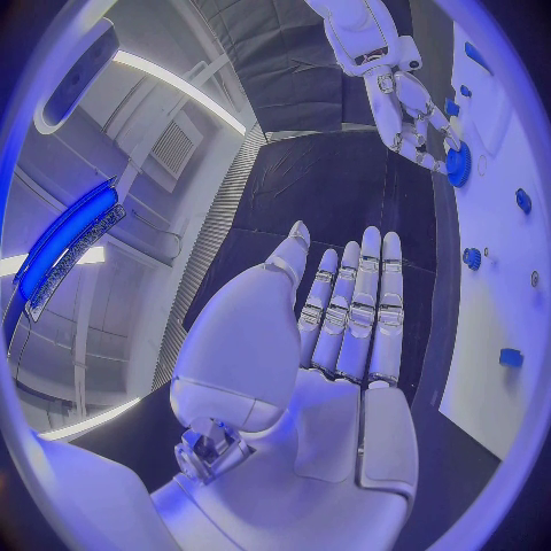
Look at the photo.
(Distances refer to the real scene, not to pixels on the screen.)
The Euclidean distance from pixel (392,219) to pixel (163,199) measures 2.50 m.
The distance from the camera to pixel (161,170) is 1.55 m.
The camera sees pixel (163,199) at a depth of 1.70 m.
From where the picture was taken, pixel (258,134) is about 1.59 m away.
The real-world distance between pixel (185,280) and pixel (161,170) is approximately 1.32 m.
